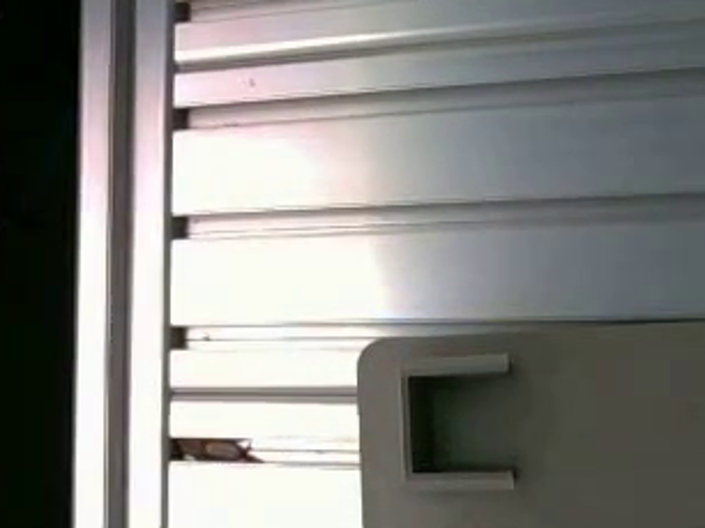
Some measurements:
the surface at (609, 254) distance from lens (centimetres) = 30.1
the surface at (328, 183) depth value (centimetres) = 31.5
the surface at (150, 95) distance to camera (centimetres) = 32.0
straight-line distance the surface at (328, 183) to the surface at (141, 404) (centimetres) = 9.8
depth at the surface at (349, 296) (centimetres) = 30.8
